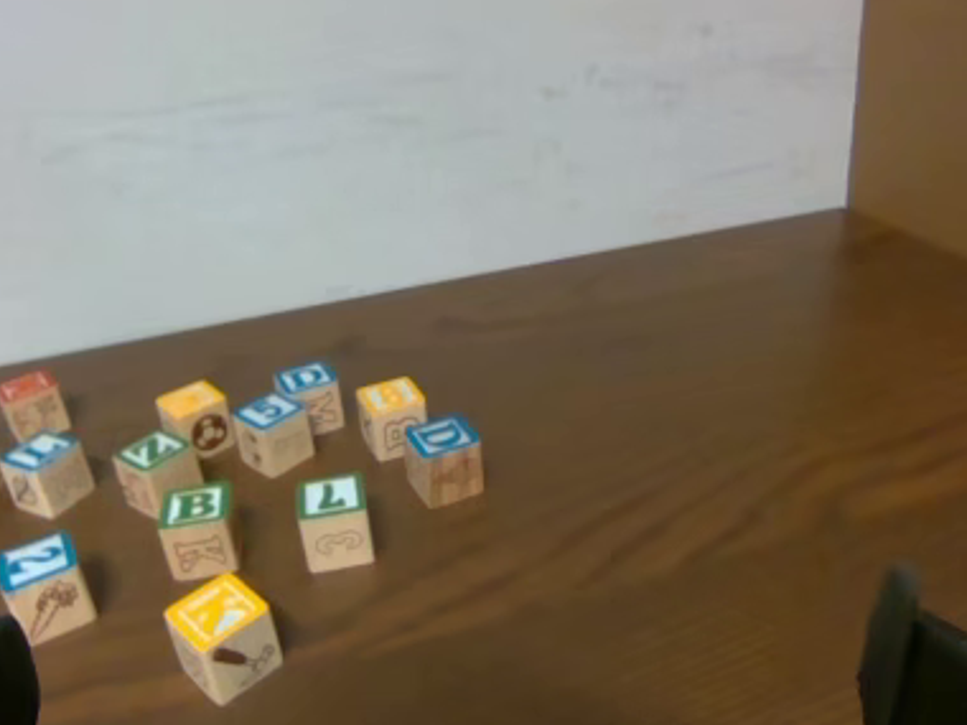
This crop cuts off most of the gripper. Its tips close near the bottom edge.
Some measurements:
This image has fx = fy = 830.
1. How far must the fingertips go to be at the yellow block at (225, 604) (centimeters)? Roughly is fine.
23 cm
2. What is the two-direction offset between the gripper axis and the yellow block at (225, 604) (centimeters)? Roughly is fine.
left: 8 cm, then down: 13 cm
